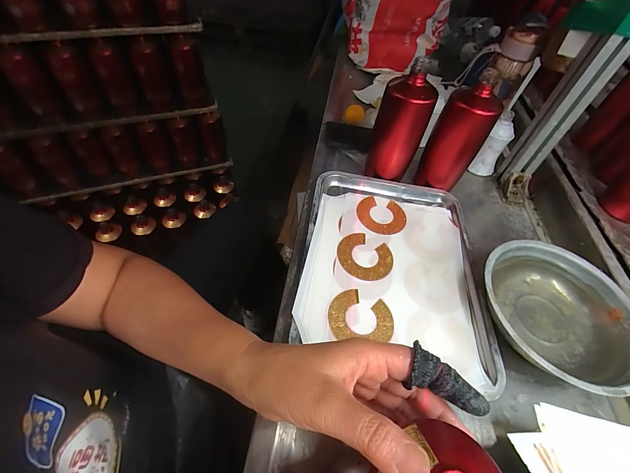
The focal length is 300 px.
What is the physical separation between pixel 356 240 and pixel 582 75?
0.420 metres

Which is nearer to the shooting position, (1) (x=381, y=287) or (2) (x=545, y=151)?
(1) (x=381, y=287)

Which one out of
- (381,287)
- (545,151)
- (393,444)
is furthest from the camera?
(545,151)

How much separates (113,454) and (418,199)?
20.74 inches

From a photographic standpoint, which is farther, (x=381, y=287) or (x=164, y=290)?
(x=381, y=287)

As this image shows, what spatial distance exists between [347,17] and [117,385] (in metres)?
1.038

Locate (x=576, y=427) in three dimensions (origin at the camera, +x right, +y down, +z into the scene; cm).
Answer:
(25.2, 18.4, 28.8)

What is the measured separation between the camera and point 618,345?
37.9 cm

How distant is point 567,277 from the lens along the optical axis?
1.418ft

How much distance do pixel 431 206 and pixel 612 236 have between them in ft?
0.986

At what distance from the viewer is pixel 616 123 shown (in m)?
0.628

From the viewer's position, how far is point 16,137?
833mm

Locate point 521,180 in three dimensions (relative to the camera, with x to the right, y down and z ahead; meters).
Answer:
(0.408, -0.111, 0.589)

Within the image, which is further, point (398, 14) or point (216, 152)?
point (216, 152)

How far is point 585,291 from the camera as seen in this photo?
0.424 meters

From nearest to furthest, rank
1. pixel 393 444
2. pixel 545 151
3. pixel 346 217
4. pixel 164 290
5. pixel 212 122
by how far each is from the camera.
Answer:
pixel 393 444
pixel 164 290
pixel 346 217
pixel 545 151
pixel 212 122

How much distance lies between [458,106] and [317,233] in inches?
11.80

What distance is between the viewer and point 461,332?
388 millimetres

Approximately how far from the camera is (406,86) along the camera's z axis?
1.489 ft

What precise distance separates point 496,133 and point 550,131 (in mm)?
85

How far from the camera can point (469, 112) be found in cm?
46.1

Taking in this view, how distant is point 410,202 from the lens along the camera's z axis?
0.540m

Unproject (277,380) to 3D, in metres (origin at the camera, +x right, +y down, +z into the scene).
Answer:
(-0.023, 0.090, 0.186)
